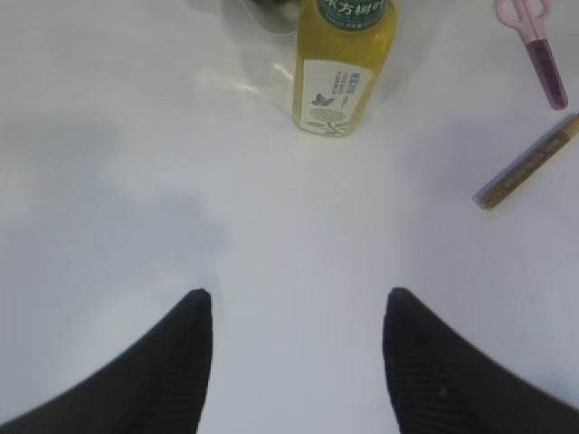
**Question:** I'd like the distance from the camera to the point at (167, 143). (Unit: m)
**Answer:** The camera is 0.384 m from the point at (167, 143).

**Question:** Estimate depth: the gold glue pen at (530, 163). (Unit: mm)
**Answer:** It's roughly 378 mm from the lens.

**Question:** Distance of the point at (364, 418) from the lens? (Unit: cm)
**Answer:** Around 34.5 cm.

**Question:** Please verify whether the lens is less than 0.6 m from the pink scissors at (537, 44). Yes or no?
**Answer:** yes

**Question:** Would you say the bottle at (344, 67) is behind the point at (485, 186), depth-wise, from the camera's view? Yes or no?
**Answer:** no

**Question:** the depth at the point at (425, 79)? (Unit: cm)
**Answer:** Close to 40.1 cm.

